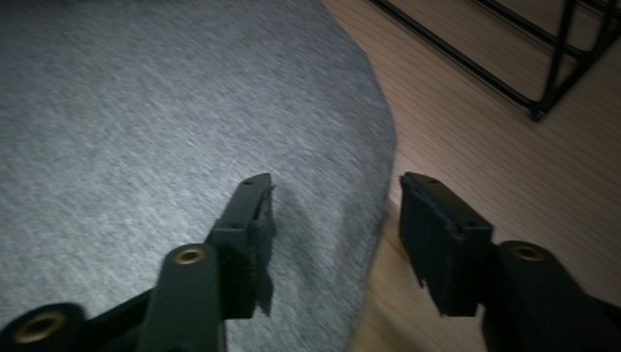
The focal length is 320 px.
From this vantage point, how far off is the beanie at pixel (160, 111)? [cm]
The depth is 11.5 cm.
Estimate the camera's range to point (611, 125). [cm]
I'd estimate 11.8 cm.
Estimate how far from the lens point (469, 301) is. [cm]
Maybe 6.9 cm.
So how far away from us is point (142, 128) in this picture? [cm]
The camera is 11.1 cm from point (142, 128).
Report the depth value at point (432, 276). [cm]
7.5 cm from the camera.
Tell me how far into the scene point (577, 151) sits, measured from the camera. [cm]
It's about 11.5 cm away.
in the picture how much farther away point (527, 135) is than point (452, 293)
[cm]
Point (527, 135) is 5.0 cm farther back.
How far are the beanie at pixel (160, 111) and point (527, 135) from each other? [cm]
Straight line: 13.6 cm.
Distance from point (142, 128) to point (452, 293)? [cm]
Straight line: 10.8 cm.
